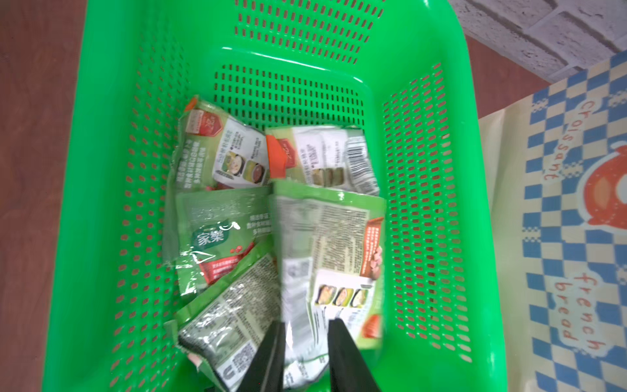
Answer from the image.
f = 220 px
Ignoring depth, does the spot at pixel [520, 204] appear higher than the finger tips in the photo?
Yes.
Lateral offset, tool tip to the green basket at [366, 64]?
Around 6.6 centimetres right.
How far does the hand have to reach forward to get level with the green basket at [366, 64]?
Still 22.5 centimetres.
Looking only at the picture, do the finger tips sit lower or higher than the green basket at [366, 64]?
In the picture, the finger tips appear lower than the green basket at [366, 64].
